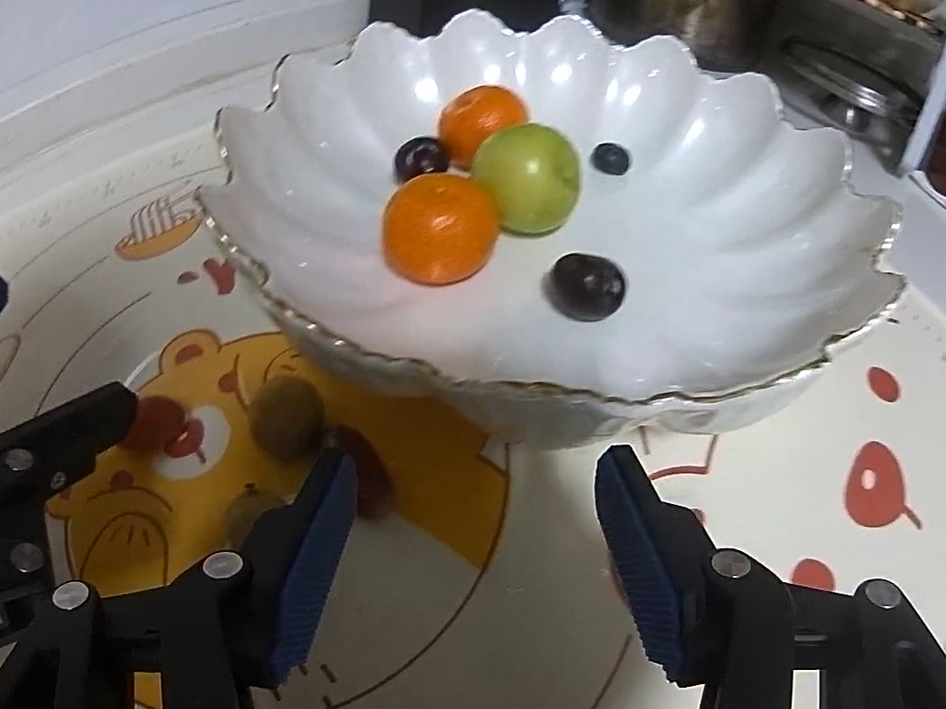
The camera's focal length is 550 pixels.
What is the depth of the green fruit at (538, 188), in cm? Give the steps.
Actual size: about 4.8 cm
Edges: (503, 129), (560, 225)
Apparent size = sqrt((560 - 503)^2 + (225 - 129)^2) = 112 px
Distance = focal length * actual size / apparent size = 550 * 4.8 / 112 = 23.6 cm
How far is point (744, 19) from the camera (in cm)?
42.0
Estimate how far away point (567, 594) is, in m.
0.146
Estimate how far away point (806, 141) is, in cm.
23.4
